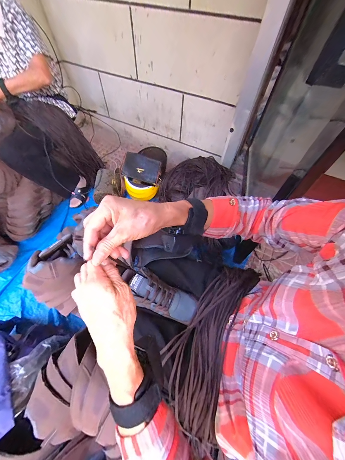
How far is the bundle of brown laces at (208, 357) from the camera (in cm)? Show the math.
Edge pixels: (237, 268), (192, 437)
True size ~ 39.2 cm
Size in the image = sqrt((237 - 192)**2 + (437 - 268)**2) = 175 px
Focal length ~ 180 px
Distance = focal length * true size / size in the image = 180 * 39.2 / 175 = 40.3 cm
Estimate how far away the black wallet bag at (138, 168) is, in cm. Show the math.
Edge pixels: (123, 163), (160, 174)
True size ~ 22.3 cm
Size in the image = sqrt((160 - 123)**2 + (174 - 163)**2) = 39 px
Distance = focal length * true size / size in the image = 180 * 22.3 / 39 = 102.9 cm
